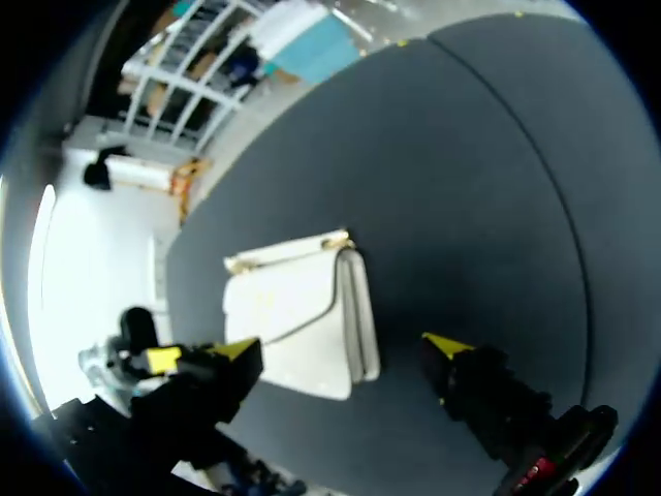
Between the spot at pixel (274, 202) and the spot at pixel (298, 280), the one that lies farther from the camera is the spot at pixel (274, 202).
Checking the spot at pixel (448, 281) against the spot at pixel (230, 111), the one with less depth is the spot at pixel (448, 281).
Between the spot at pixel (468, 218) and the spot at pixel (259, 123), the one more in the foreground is the spot at pixel (468, 218).
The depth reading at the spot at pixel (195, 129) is 107.1in.
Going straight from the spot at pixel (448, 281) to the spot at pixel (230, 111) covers 141.7in.
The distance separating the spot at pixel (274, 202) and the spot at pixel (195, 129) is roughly 158.5in.
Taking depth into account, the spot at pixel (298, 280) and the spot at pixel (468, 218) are 6.4in apart.
